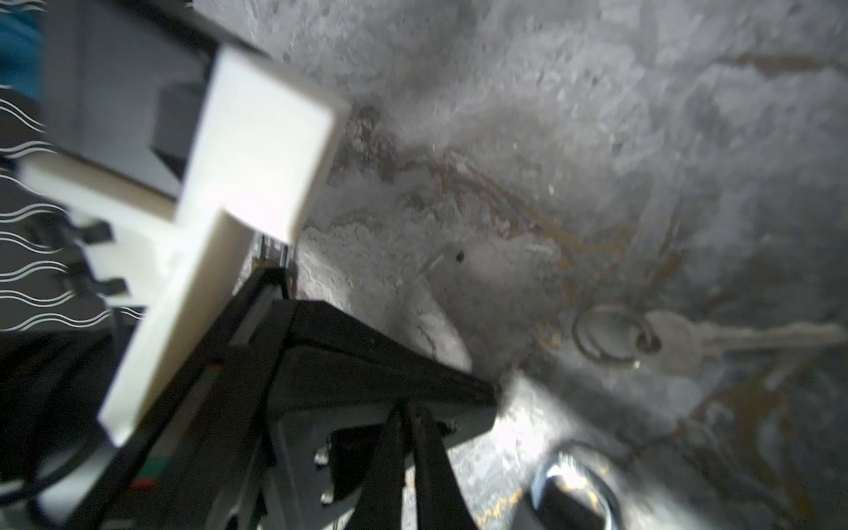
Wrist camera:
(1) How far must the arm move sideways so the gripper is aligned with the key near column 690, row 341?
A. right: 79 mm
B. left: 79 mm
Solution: A
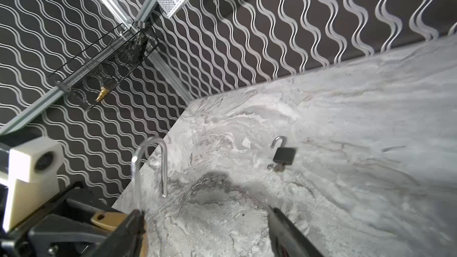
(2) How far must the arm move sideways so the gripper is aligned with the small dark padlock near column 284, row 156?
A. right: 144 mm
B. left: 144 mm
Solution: A
